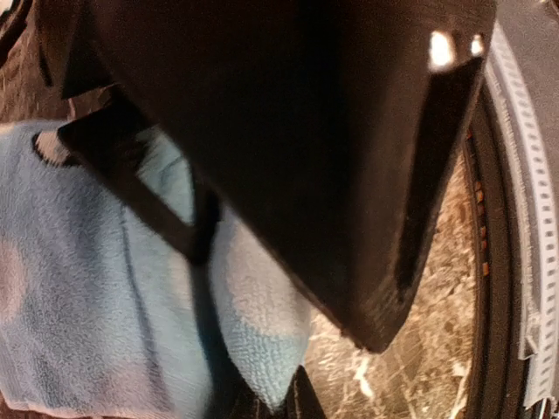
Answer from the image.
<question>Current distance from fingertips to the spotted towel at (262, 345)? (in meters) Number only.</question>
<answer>0.020</answer>
